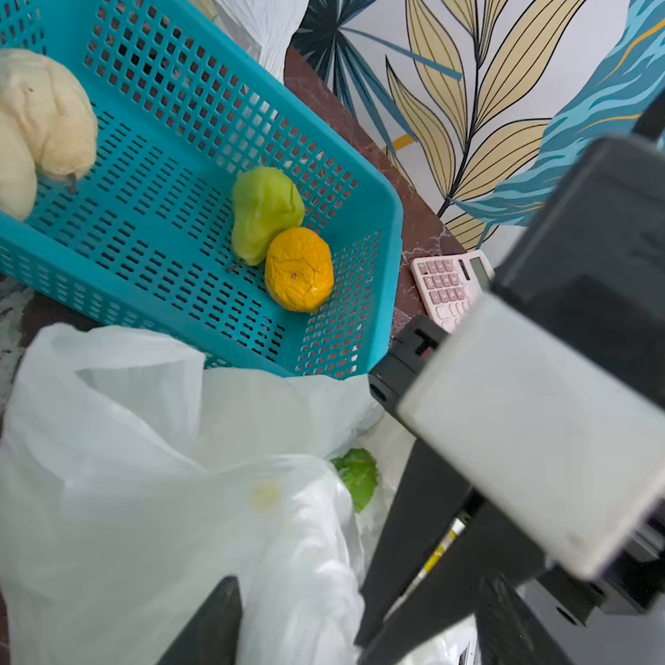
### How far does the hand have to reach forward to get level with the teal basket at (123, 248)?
Approx. 28.5 centimeters

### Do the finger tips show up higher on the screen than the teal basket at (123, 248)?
No

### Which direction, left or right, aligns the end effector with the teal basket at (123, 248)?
Left

